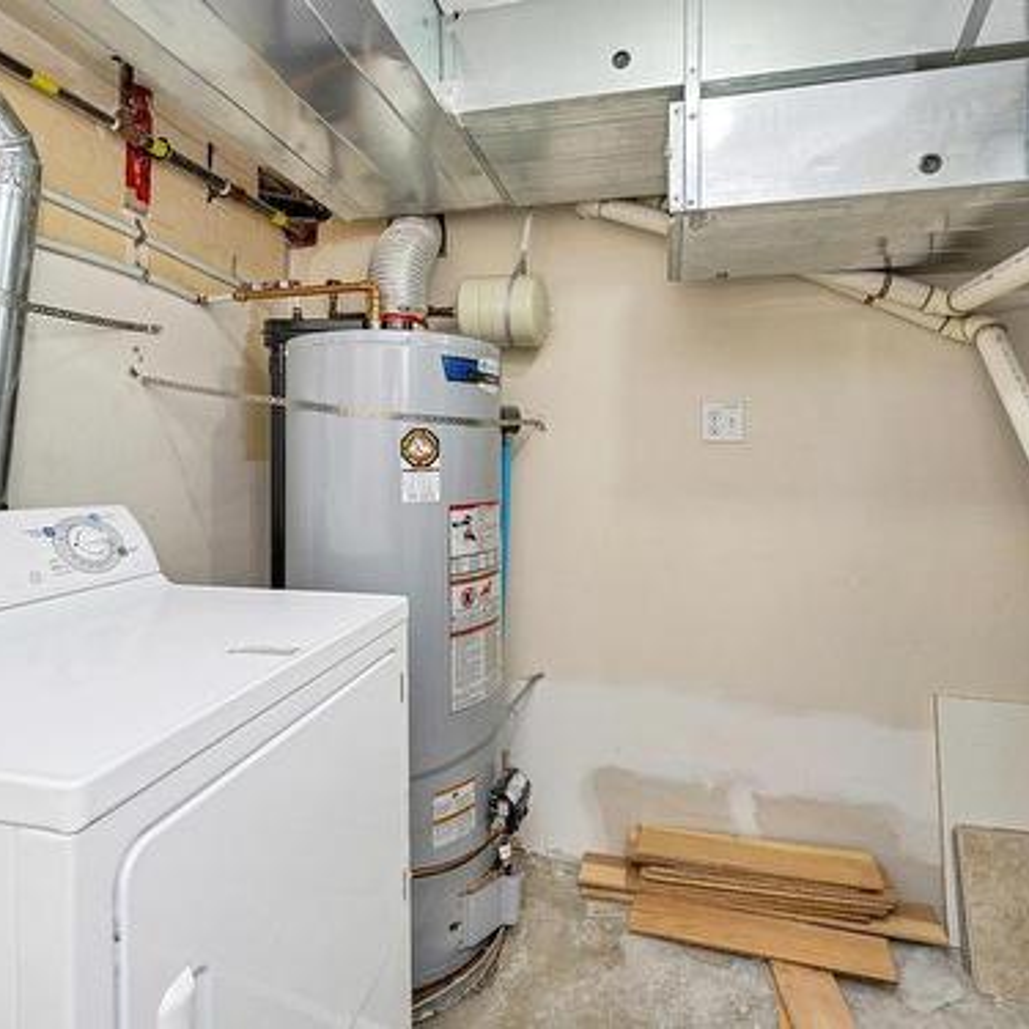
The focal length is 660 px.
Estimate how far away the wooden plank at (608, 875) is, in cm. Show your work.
Opposite edges: (578, 874), (633, 874)
Physical span ≈ 16.8 cm
Span in the image = 633 − 578 = 55 px
Distance = focal length × physical span / span in the image = 660 × 16.8 / 55 = 201.6 cm
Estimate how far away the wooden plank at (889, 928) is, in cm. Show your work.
Opposite edges: (827, 921), (950, 943)
Physical span ≈ 33.8 cm
Span in the image = √((950 − 827)² + (943 − 921)²) = 125 px
Distance = focal length × physical span / span in the image = 660 × 33.8 / 125 = 178.5 cm
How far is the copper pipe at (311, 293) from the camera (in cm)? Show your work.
Opposite edges: (235, 289), (382, 315)
Physical span ≈ 40.1 cm
Span in the image = √((382 − 235)² + (315 − 289)²) = 149 px
Distance = focal length × physical span / span in the image = 660 × 40.1 / 149 = 177.6 cm
